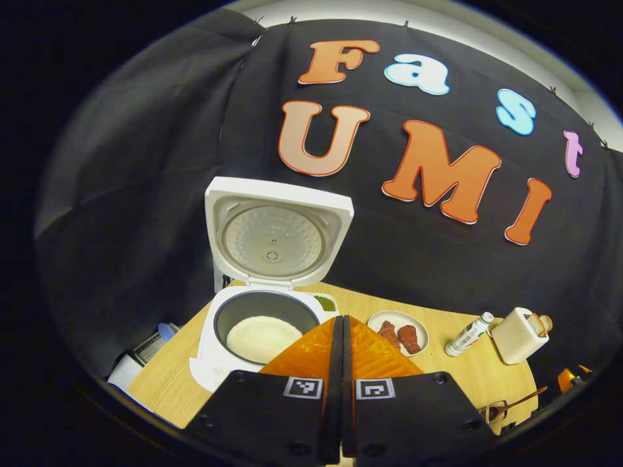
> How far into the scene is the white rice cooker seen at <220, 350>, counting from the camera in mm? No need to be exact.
275 millimeters
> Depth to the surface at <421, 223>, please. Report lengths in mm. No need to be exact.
594 millimeters
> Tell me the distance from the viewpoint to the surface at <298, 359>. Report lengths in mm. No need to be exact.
89 millimeters
